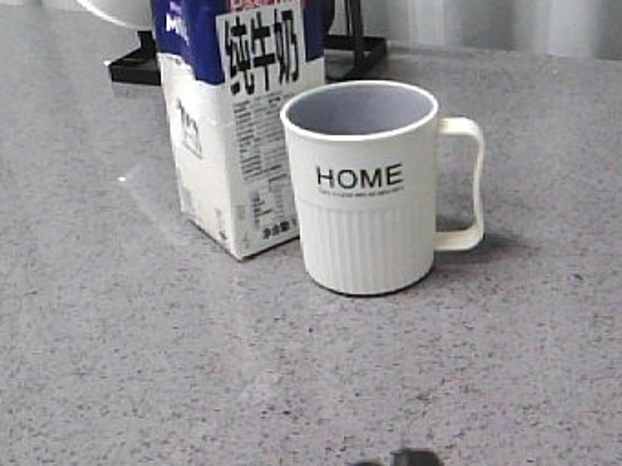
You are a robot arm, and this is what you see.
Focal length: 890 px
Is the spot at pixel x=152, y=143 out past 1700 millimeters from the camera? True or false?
false
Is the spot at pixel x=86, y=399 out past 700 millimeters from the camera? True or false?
false
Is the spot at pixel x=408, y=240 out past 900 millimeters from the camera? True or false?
false
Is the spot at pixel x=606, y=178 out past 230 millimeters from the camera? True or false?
true
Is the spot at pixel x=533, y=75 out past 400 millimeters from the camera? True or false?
true
